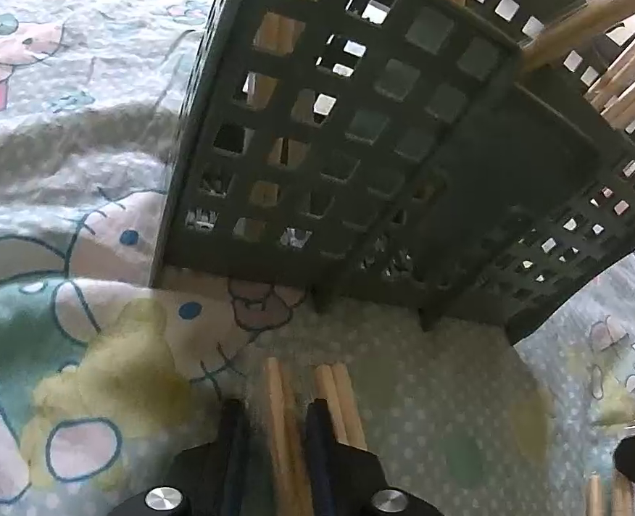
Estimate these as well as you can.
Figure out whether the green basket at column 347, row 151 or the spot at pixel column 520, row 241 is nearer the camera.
The nearer one is the green basket at column 347, row 151.

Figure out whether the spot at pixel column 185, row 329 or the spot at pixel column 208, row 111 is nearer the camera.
The nearer one is the spot at pixel column 208, row 111.

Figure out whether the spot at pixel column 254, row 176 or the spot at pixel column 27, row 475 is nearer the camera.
The nearer one is the spot at pixel column 27, row 475.

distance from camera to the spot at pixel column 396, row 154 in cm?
Approximately 11.1 cm.

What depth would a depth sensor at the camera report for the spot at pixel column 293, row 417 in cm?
Looks like 11.7 cm.

